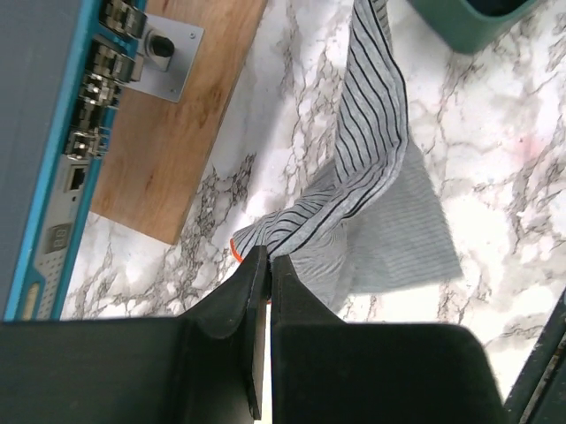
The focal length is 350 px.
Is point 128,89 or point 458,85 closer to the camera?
point 458,85

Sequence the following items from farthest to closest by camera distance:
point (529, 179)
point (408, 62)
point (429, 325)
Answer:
point (408, 62), point (529, 179), point (429, 325)

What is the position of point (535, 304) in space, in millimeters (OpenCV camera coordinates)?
(271, 95, 370)

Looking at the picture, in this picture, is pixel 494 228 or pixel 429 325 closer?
pixel 429 325

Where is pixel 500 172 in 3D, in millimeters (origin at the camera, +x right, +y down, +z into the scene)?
(240, -49, 382)

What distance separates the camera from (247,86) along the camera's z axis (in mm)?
438

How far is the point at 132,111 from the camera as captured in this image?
1.473 feet

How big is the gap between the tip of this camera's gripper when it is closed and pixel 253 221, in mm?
281

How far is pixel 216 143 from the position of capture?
44.2 cm

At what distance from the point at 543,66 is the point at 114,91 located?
17.18 inches

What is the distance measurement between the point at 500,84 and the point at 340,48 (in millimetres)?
186

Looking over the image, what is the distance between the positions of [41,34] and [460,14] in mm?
353

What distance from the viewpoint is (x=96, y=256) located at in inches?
18.28

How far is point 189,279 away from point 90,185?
25.8 cm

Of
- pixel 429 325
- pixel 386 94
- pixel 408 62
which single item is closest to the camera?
pixel 429 325

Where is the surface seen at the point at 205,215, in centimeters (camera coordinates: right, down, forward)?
(-10.1, 0.0, 44.0)

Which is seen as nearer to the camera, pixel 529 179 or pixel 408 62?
pixel 529 179

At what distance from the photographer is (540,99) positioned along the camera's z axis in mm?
378

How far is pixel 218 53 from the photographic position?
0.43 m

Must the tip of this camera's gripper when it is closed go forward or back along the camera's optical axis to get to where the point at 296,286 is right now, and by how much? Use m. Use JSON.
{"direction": "back", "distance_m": 0.052}

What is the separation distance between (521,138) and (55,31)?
16.91 inches

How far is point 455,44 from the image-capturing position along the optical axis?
384 mm

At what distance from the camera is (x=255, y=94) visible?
0.43 metres

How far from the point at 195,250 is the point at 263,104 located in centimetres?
20.3

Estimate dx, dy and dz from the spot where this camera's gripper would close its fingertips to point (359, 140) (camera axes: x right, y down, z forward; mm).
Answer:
(49, -62, 49)

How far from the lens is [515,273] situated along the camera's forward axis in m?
0.38

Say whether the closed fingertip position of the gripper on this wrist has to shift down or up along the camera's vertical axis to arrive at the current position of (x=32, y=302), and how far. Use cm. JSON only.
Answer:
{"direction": "down", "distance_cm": 2.9}
